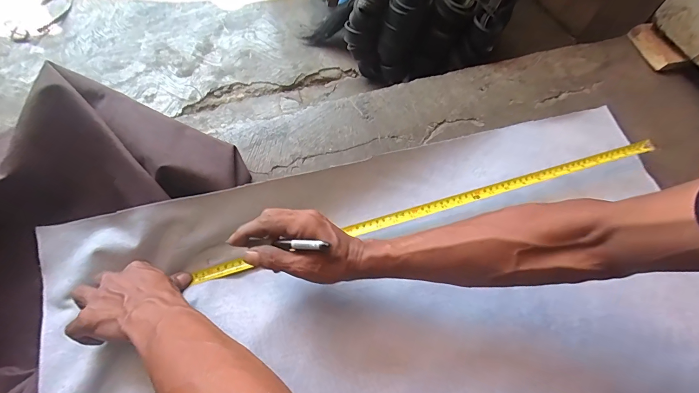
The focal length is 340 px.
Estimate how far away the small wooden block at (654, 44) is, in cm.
66.8
